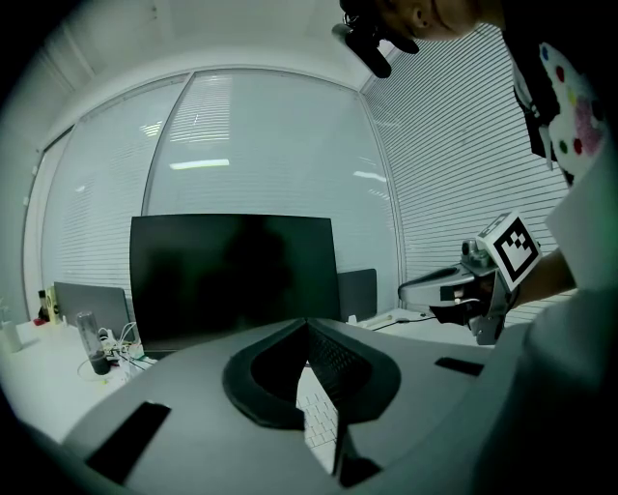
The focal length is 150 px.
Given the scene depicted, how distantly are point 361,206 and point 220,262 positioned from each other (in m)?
0.684

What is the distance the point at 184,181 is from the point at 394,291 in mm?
1200

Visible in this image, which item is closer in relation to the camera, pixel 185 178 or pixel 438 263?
pixel 185 178

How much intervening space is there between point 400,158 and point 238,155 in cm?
92.3

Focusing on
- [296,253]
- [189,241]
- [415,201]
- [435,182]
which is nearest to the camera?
[189,241]

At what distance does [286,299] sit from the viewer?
1.365 feet

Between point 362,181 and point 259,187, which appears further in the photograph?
point 362,181

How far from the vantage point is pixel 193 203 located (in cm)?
50.1

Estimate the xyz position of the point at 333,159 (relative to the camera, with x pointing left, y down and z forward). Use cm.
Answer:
(-13.5, -47.0, 70.3)

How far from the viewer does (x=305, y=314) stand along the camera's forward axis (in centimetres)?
43.8

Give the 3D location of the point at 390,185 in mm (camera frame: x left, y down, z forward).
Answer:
(-514, -387, 800)

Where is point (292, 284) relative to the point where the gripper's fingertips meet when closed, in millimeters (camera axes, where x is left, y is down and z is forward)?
(57, 61, 321)

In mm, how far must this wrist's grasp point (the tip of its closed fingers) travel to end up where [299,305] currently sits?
350

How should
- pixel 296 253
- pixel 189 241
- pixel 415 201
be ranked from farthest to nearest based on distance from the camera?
pixel 415 201 → pixel 296 253 → pixel 189 241

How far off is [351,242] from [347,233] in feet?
0.161

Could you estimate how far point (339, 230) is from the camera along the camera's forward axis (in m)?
0.676

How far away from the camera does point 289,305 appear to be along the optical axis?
417mm

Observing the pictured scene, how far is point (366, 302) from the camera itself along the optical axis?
0.637 meters

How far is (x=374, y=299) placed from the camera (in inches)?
25.73

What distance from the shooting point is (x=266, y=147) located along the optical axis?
1.980 feet

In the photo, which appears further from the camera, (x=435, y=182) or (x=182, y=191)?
(x=435, y=182)

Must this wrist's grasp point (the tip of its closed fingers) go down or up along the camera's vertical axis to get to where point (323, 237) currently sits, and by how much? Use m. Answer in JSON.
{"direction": "up", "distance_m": 0.087}

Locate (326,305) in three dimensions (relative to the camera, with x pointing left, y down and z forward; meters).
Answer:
(-0.064, 0.201, 0.480)

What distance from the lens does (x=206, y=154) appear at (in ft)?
1.713

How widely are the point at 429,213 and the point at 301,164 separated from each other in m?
0.700

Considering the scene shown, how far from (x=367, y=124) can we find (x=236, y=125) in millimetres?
877

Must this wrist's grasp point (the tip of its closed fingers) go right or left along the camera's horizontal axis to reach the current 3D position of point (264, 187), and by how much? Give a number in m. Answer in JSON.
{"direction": "left", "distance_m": 0.199}
